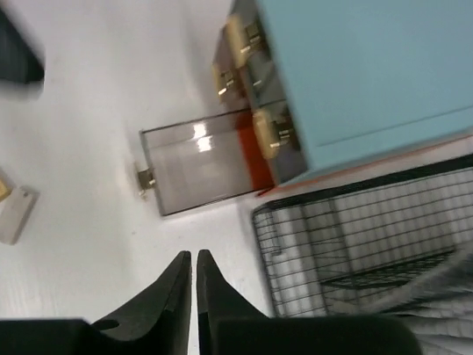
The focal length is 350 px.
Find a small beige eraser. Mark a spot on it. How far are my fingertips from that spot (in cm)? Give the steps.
Where the fingertips would meet: pixel (194, 258), depth ≈ 14.9 cm
Small beige eraser: pixel (18, 204), depth ≈ 34.1 cm
Ahead = object depth − fingertip depth = 34.1 − 14.9 = 19.2 cm
Right of the fingertips ≈ -18.1 cm
Down from the fingertips ≈ -2.8 cm
Total distance = √(ahead² + right² + down²) = √(19.2² + (-18.1)² + (-2.8)²) = 26.5 cm
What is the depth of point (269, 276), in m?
0.376
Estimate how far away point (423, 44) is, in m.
0.262
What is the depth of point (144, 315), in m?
0.081
